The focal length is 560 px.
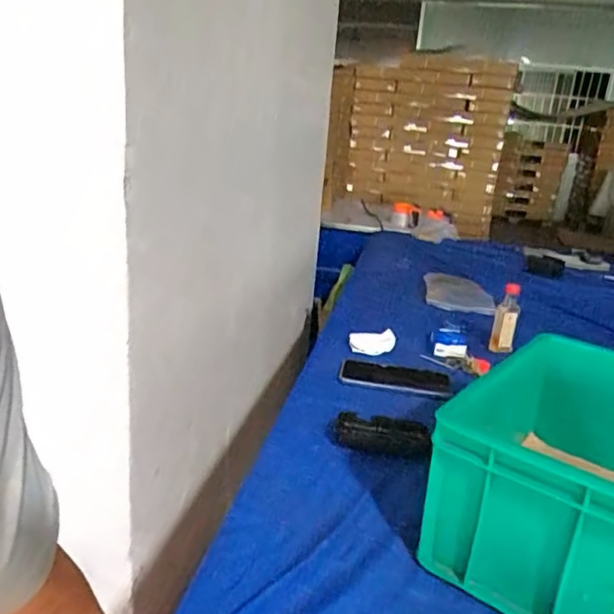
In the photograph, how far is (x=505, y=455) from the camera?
0.417 meters

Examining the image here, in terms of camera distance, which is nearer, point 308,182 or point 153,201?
point 153,201

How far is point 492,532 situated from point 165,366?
2.267 feet

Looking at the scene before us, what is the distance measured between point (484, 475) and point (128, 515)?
2.410ft

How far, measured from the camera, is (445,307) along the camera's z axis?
122.4 centimetres

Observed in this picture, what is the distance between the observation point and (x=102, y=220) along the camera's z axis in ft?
2.580

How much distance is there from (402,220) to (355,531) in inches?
64.85

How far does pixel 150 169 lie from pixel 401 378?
49.4cm

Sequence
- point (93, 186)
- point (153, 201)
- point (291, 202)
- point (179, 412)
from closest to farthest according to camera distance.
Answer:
1. point (93, 186)
2. point (153, 201)
3. point (179, 412)
4. point (291, 202)

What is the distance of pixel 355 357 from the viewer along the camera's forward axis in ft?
2.958

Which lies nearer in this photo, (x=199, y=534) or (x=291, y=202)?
(x=199, y=534)

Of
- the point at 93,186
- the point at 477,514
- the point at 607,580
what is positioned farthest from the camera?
the point at 93,186

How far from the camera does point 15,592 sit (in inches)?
11.44

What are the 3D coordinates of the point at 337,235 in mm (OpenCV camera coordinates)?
(109, -256, 2008)

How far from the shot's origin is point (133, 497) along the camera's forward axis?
0.992 meters

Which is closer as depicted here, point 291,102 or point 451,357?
point 451,357

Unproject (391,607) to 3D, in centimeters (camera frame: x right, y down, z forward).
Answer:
(6.6, 23.6, 44.4)

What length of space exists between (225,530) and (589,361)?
0.419m

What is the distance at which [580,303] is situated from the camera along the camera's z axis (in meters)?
1.381

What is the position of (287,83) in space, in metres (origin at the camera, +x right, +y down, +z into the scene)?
(-0.044, -0.496, 1.253)

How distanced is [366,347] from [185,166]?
40.9 cm

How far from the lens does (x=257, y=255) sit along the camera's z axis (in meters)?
1.485

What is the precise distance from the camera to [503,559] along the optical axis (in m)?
0.443
